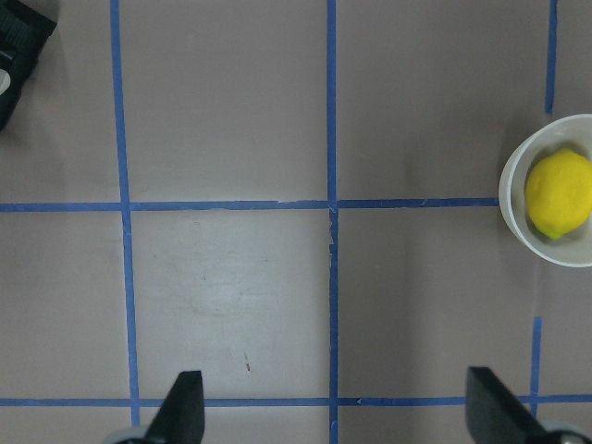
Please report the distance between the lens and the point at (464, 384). approximately 51.5 cm
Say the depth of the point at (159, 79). approximately 48.2 cm
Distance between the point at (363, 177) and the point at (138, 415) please approximately 39.8 cm
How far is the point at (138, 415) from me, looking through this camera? approximately 52.4 cm
